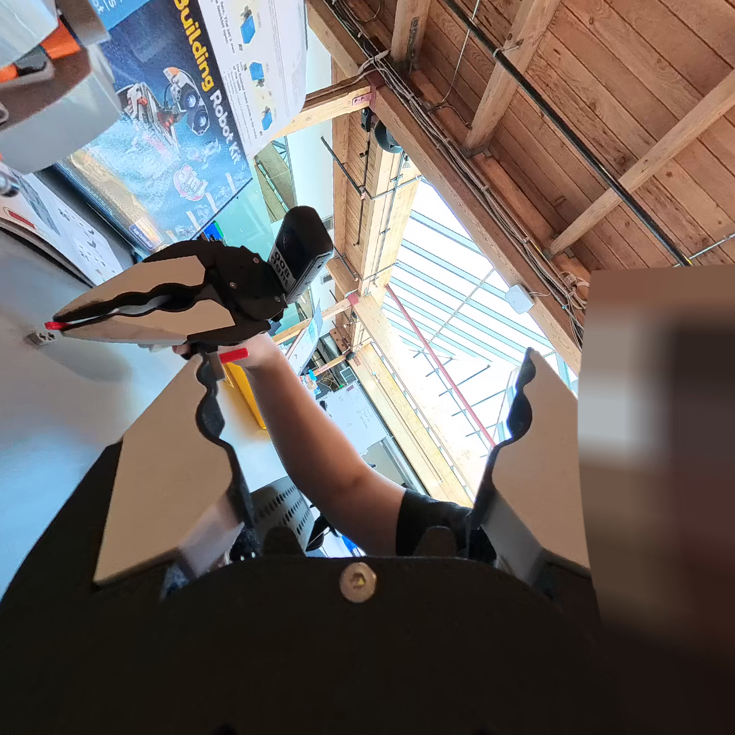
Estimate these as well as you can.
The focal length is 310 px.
**Question:** Distance of the kit box at 159,139 relative to the red axle at 54,325?
**Answer:** It comes to 12.6 inches.

**Question:** Distance of the point at 637,196 relative to the point at 262,440?
**Answer:** It comes to 115.7 inches.

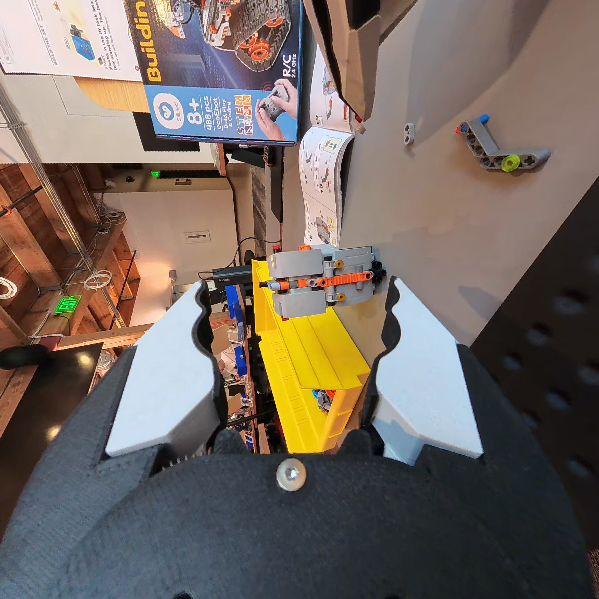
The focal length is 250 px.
**Question:** Distance of the bin at 311,359 relative to the blue product box at 223,71?
**Answer:** It comes to 15.9 inches.

**Question:** Distance of the green bush at 510,163 relative to the point at 26,85?
**Answer:** It comes to 199.3 inches.

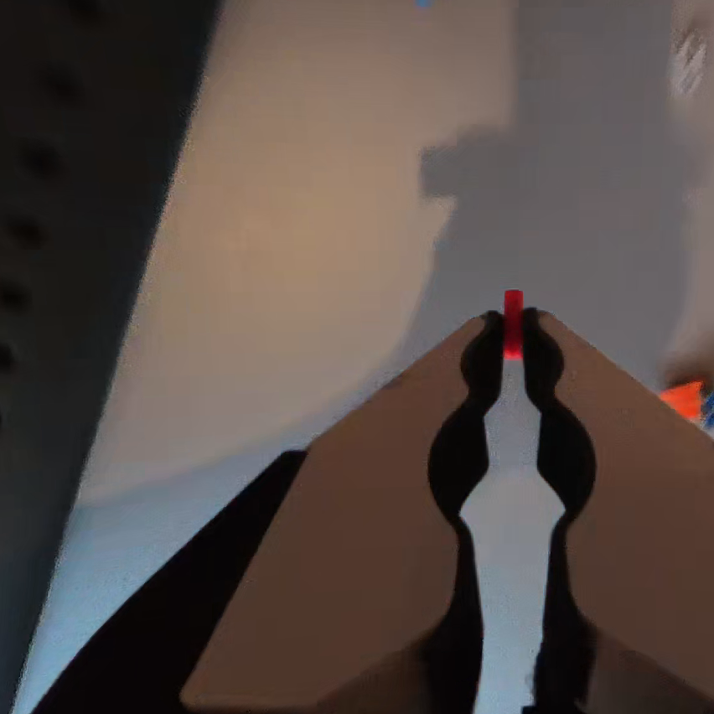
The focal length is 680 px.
**Question:** Distance of the point at 711,630 relative to the point at 305,460?
**Answer:** It comes to 2.3 inches.

**Question:** Distance of the small grey connector at 686,52 relative to the point at 357,313?
**Answer:** It comes to 5.6 inches.

